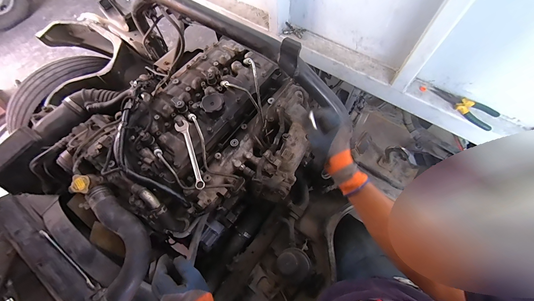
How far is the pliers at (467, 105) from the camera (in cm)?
68.7
